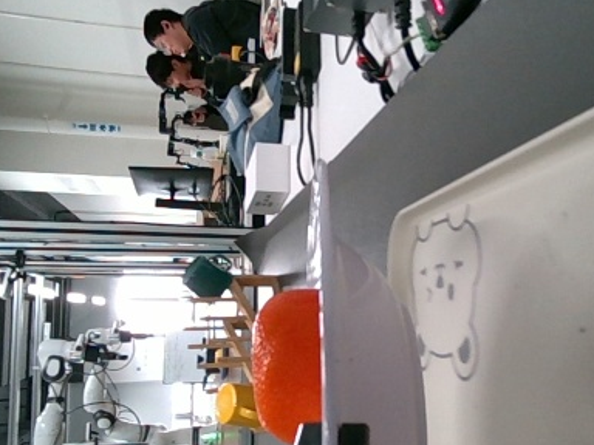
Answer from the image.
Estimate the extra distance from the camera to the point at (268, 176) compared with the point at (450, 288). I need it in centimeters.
Approximately 77.1 centimetres
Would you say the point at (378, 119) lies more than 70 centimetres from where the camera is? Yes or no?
No
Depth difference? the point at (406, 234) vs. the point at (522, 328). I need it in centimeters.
Approximately 16.7 centimetres
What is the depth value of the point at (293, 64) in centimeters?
Approximately 93.0 centimetres
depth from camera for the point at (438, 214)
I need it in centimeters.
Approximately 38.1 centimetres
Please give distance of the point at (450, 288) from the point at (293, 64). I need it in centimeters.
Approximately 64.6 centimetres
